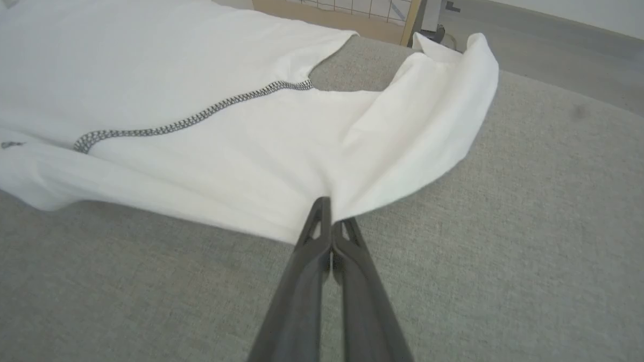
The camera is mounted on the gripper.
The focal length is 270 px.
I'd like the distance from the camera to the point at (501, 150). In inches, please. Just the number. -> 8
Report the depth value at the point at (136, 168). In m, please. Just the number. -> 0.17
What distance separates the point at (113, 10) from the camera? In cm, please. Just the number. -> 27
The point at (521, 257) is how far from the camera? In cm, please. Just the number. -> 16
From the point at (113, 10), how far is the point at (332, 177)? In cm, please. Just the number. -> 30
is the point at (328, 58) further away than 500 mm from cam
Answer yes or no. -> No.
